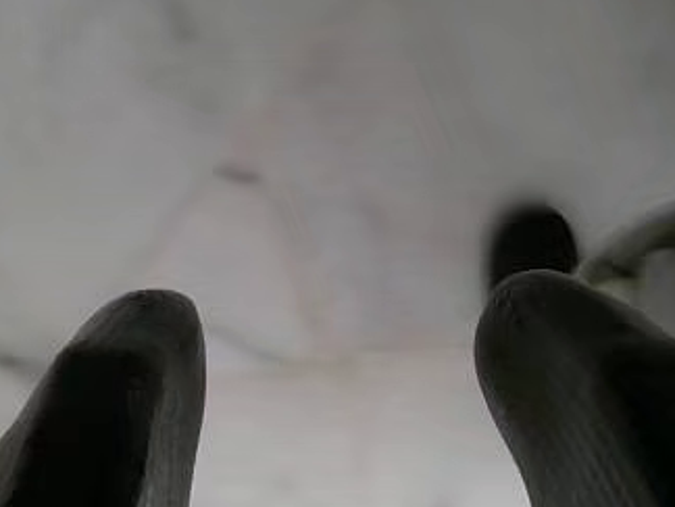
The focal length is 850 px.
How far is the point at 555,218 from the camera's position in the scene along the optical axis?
0.634 metres

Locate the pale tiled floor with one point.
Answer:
(134, 71)

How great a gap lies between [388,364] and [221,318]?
0.140 metres

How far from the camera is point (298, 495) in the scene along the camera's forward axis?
694 millimetres

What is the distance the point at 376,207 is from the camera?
2.146ft

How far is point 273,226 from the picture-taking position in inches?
26.33

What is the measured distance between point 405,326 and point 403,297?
0.076 feet

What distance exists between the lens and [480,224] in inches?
25.31

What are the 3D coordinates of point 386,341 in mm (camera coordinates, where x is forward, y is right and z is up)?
(665, 37, -68)

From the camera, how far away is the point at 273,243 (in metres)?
0.670

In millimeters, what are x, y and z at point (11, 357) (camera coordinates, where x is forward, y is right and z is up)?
(725, -289, -92)

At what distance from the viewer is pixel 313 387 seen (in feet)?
2.230

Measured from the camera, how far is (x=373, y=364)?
0.669 meters

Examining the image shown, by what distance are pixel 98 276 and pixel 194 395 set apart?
63.0 cm
